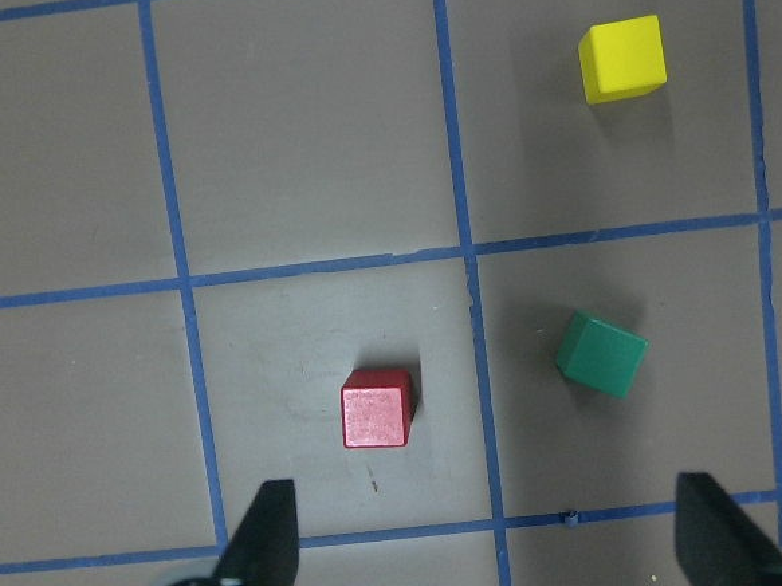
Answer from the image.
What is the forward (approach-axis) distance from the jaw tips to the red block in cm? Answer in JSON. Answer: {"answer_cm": 30.3}
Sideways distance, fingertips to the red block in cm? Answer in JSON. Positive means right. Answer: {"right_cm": -5.7}
